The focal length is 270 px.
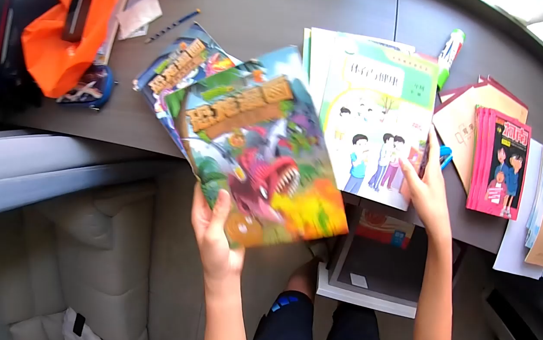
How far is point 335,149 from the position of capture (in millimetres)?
419

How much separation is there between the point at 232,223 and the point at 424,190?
0.920 ft

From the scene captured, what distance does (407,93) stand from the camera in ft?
1.284

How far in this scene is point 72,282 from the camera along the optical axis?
120.4cm

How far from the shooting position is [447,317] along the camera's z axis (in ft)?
0.990

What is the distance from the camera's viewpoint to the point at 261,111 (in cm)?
30.5

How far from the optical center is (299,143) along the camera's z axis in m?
0.306

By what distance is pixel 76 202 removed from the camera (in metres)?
0.893

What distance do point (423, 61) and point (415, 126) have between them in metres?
0.119

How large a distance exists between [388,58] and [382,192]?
0.225m

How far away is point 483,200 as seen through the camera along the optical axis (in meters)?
0.372

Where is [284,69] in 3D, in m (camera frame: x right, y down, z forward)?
(0.017, -0.115, 0.289)

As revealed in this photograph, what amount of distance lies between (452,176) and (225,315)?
0.465 m

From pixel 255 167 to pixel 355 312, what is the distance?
1.844 feet

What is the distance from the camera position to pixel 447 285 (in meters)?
0.311

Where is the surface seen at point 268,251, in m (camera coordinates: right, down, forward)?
(-0.011, 0.365, 1.160)

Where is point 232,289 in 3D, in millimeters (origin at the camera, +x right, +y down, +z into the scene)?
(-55, 174, 359)

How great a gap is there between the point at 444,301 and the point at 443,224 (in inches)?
4.68
